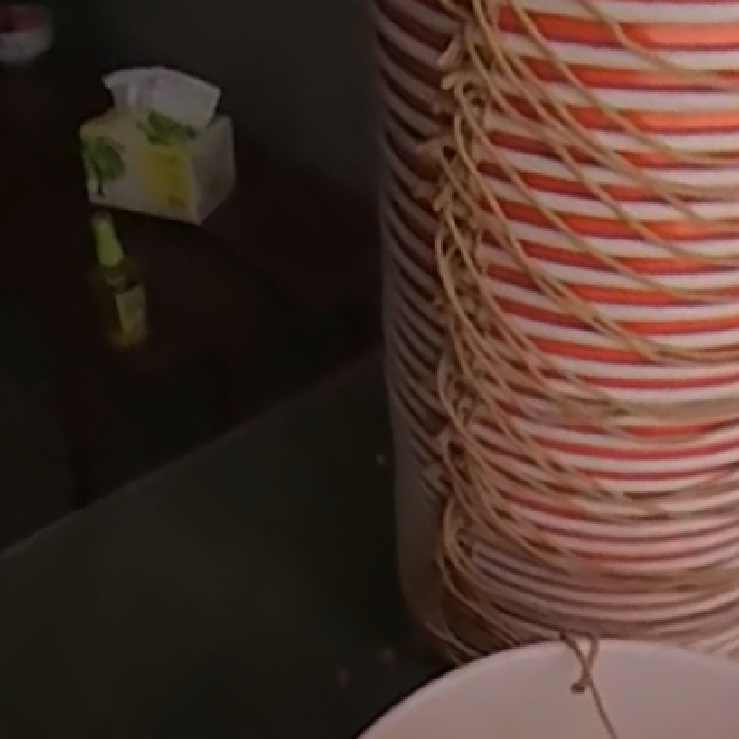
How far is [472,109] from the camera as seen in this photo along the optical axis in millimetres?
290

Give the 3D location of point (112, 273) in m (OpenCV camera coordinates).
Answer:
(-0.223, -0.083, 0.949)

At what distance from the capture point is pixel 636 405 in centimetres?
32.5

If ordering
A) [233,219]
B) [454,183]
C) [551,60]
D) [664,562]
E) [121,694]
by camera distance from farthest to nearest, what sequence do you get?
[233,219] > [121,694] > [664,562] > [454,183] > [551,60]

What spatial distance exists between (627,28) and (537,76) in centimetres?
2.4

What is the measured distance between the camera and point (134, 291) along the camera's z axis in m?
0.974

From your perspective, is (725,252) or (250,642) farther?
(250,642)

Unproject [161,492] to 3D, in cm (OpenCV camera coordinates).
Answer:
(-10.3, 6.1, 54.0)

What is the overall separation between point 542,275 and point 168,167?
84.9 cm

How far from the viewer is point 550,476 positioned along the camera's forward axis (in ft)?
1.150

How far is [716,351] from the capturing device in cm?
31.5

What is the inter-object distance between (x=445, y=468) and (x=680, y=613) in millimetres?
101

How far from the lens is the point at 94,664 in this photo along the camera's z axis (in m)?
0.511

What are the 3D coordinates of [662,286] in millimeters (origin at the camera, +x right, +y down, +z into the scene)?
(79, -22, 301)

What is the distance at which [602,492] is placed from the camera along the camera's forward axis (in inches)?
13.74

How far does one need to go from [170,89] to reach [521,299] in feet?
2.874

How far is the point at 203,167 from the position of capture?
3.680ft

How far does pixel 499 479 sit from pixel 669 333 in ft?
0.255

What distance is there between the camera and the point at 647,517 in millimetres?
356

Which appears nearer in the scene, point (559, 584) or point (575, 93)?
point (575, 93)

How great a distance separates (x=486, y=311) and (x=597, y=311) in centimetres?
3.4

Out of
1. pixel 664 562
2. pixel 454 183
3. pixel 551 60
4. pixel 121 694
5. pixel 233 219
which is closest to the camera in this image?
pixel 551 60

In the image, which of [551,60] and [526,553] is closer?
[551,60]
